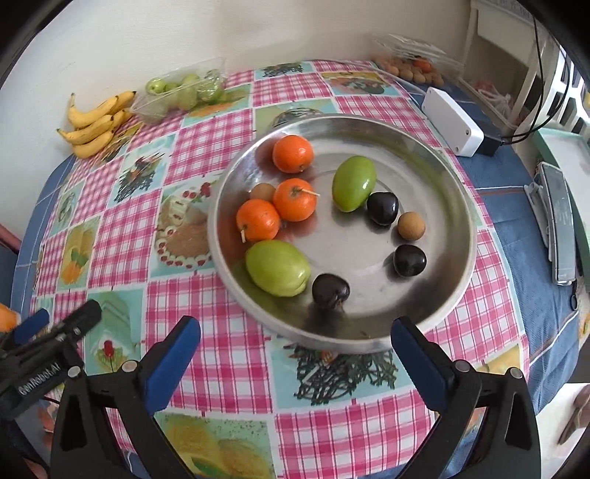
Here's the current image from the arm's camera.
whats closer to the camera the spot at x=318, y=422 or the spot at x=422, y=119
the spot at x=318, y=422
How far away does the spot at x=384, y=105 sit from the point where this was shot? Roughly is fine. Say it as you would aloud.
two hundred sixty-eight millimetres
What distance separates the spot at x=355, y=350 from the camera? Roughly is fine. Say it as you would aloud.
one hundred twenty-eight millimetres
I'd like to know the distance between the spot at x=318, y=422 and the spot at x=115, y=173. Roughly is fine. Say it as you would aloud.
four hundred forty-eight millimetres
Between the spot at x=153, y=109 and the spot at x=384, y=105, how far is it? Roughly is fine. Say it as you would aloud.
three hundred eighty-eight millimetres
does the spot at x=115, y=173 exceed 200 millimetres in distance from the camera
yes
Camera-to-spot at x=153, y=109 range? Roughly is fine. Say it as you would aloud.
two hundred eighty-three millimetres
